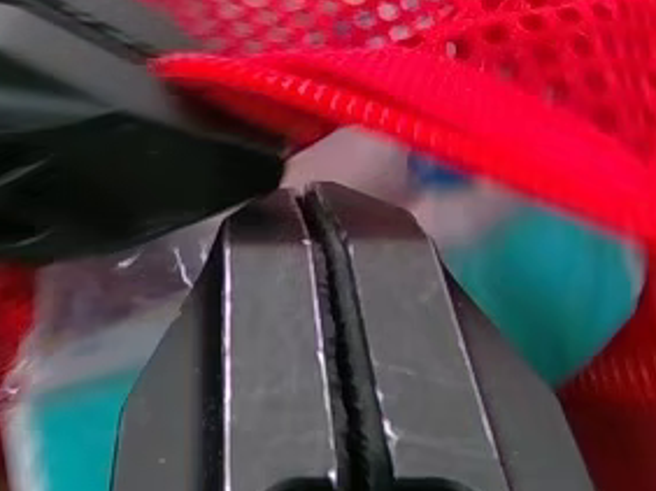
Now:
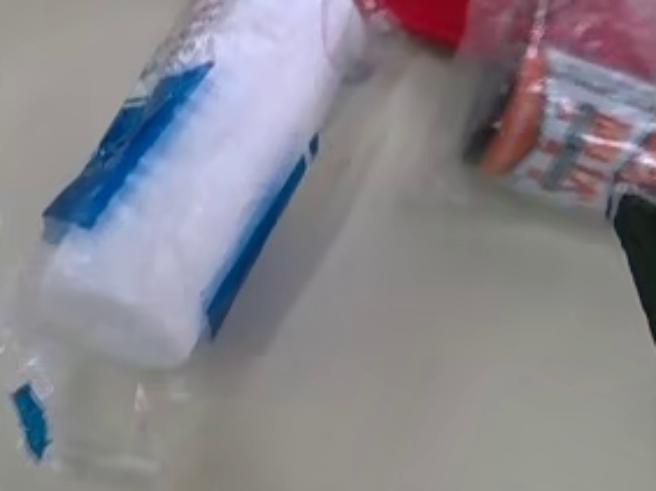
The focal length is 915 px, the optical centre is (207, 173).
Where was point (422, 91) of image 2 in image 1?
out of view
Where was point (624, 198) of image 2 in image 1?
on the gripper
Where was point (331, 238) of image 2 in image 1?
out of view
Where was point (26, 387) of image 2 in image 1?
out of view
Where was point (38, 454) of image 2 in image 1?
out of view
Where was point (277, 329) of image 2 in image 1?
out of view
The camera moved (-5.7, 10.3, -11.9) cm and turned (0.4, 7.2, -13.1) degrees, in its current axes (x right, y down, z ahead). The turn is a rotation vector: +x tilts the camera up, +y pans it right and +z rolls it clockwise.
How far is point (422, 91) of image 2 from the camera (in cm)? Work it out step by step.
Match in image 1: out of view, so can't triangulate
Estimated depth ≈ 19.9 cm
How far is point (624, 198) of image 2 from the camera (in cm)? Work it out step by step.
Match in image 1: it moves with the camera, so can't triangulate
Estimated depth ≈ 9.9 cm
